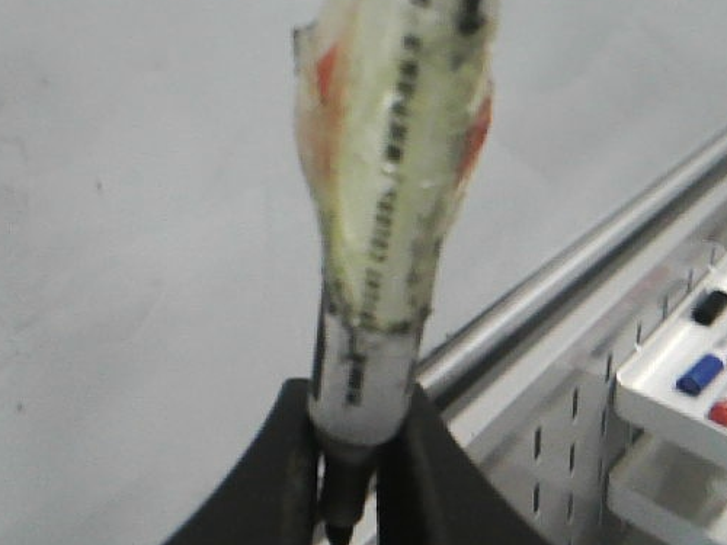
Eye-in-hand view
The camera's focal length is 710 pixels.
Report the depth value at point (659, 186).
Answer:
I'd say 40.9 centimeters.
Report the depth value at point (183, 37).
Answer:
I'd say 15.7 centimeters.
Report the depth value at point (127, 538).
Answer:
I'd say 19.1 centimeters.
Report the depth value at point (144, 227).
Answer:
I'd say 16.5 centimeters.
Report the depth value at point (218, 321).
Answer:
I'd say 19.1 centimeters.
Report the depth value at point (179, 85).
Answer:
I'd say 16.0 centimeters.
